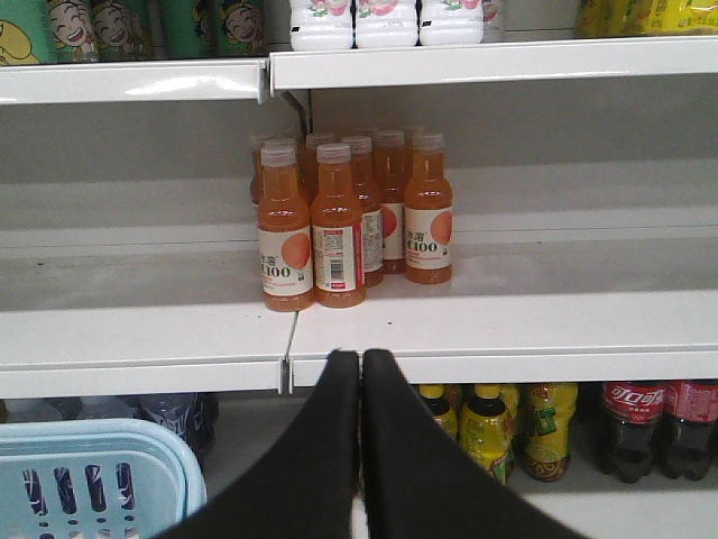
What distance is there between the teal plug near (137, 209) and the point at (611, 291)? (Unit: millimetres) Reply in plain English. This photo doesn't show any teal plug.
In this image, is the basket over 500 mm away from the camera? (Y/N) N.
What's the depth of the point at (567, 359) in this frame? (Unit: millimetres) Reply in plain English. Maybe 571 mm.
Does the gap between the lens and the point at (653, 44) exceed 790 mm? (Y/N) N.
